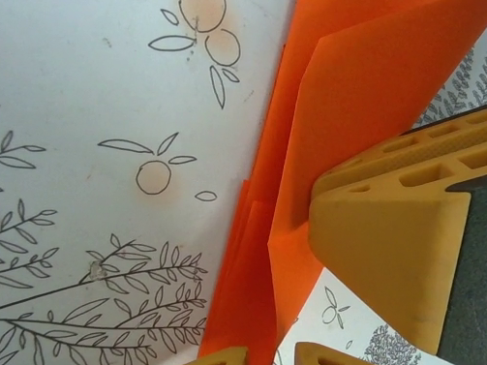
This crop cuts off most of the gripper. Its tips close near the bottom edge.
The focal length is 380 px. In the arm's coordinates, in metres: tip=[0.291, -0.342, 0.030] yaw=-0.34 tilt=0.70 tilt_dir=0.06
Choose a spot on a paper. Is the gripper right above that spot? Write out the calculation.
Paper: pixel (365, 76)
Where the gripper would land: (234, 337)
Error right in the image: about 0.040 m
Error up in the image: about 0.072 m
Image right, in the arm's axes = (cos(yaw), sin(yaw)) = (cos(-0.34), sin(-0.34)) = (0.943, -0.333)
Image up, in the arm's axes = (-sin(yaw), cos(yaw)) = (0.333, 0.943)
Move = error right * image right + error up * image up = 0.040 * (0.943, -0.333) + 0.072 * (0.333, 0.943) = (0.062, 0.055) m
New position = tip + move = (0.291, -0.342) + (0.062, 0.055) = (0.353, -0.287) m
Distance to move = sqrt(0.062^2 + 0.055^2) = 0.083 m
Lined up (within 0.02 m)? 0.083 >= 0.02, so no
